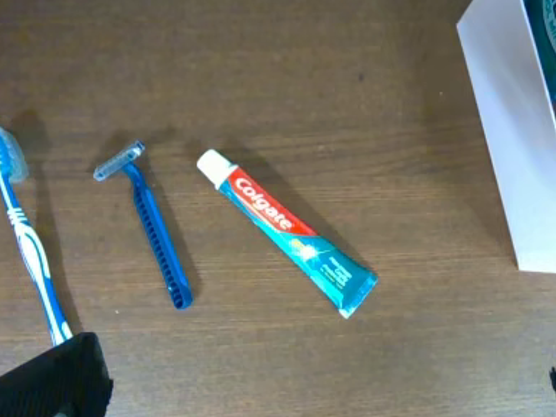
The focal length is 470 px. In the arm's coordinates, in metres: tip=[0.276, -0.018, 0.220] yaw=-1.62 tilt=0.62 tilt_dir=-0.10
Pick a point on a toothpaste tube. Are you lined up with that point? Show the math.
Toothpaste tube: at (339, 276)
Going straight down, the gripper lands at: (320, 293)
Offset right in the image ≈ 0.013 m
Offset up in the image ≈ 0.012 m
Image right, in the arm's axes = (cos(yaw), sin(yaw)) = (cos(-1.62), sin(-1.62)) = (-0.049, -0.999)
Image up, in the arm's axes = (-sin(yaw), cos(yaw)) = (0.999, -0.049)
Move = offset right * image right + offset up * image up = 0.013 * (-0.049, -0.999) + 0.012 * (0.999, -0.049) = (0.011, -0.014) m
Target = tip + move = (0.276, -0.018) + (0.011, -0.014) = (0.287, -0.032) m
Length of the move = sqrt(0.011^2 + (-0.014)^2) = 0.018 m
Lined up (within 0.02 m)? 0.018 < 0.02, so yes
